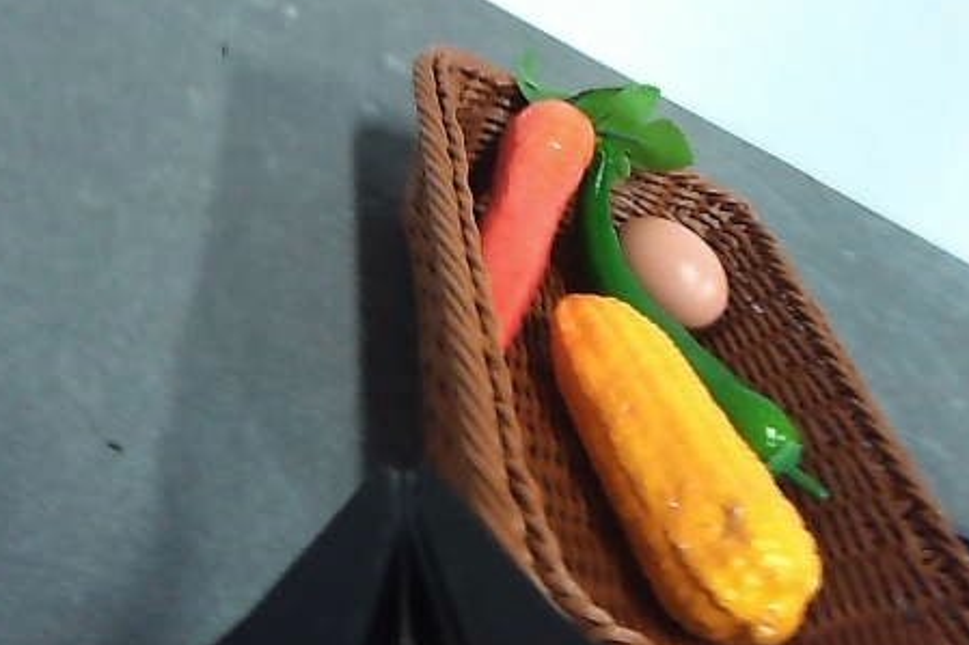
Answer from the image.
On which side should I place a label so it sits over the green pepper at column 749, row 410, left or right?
right
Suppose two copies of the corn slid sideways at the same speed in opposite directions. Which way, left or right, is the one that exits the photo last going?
left
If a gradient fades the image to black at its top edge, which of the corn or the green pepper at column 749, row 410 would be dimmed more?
the green pepper
